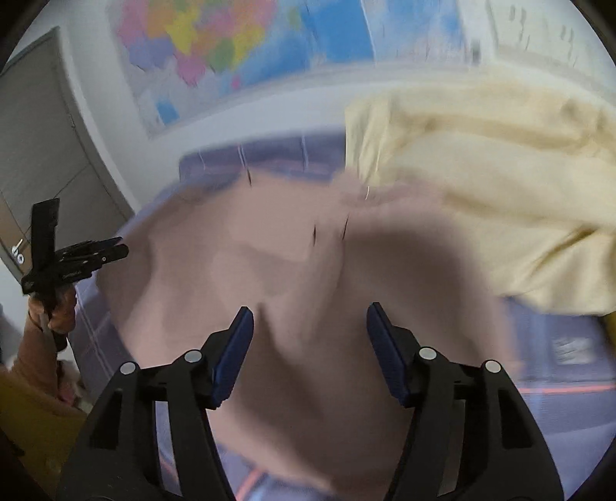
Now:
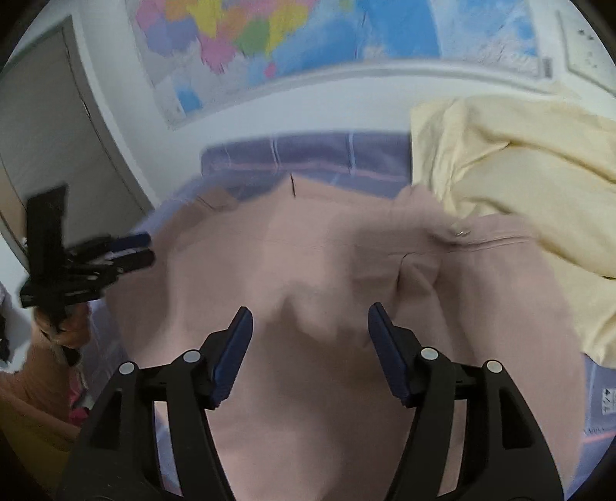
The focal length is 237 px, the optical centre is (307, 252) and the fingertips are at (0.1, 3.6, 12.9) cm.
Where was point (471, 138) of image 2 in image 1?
[395, 125]
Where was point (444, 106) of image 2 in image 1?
[371, 101]
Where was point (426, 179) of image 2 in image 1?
[356, 165]
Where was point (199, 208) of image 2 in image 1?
[176, 203]
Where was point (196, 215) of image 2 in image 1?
[173, 209]
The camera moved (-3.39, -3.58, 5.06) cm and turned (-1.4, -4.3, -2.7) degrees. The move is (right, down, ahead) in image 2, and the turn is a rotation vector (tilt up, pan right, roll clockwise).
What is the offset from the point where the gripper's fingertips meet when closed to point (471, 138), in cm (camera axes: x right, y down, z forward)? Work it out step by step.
Match in image 1: (395, 125)
Lens distortion: too large to triangulate
Depth by eye ≈ 16.7 cm
Right of the camera ≈ 15.7 cm
Down from the camera ≈ -11.0 cm
Offset = (right, down, depth) - fingertips = (15.7, -11.0, 16.7) - (0.1, 3.6, 12.9) = (15.6, -14.6, 3.8) cm
Between the fingers? no
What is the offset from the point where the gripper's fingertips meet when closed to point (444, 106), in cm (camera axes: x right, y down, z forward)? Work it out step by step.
Match in image 1: (371, 101)
Lens distortion: too large to triangulate
Depth by eye ≈ 18.1 cm
Right of the camera ≈ 14.3 cm
Down from the camera ≈ -15.2 cm
Offset = (right, down, depth) - fingertips = (14.3, -15.2, 18.1) - (0.1, 3.6, 12.9) = (14.2, -18.8, 5.2) cm
Between the fingers? no
